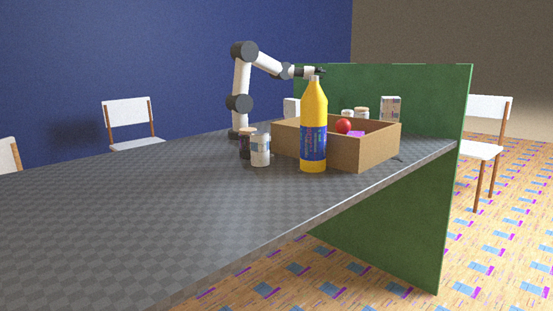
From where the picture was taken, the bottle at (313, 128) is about 1.03 m away.
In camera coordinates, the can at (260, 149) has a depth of 1.11 m.
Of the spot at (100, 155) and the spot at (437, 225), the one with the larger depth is the spot at (437, 225).
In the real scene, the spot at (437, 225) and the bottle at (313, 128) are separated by 0.96 m, point to point.
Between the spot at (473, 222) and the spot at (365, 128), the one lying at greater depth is the spot at (473, 222).
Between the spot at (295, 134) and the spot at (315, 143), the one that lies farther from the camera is the spot at (295, 134).
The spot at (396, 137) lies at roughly 1.21 m from the camera.
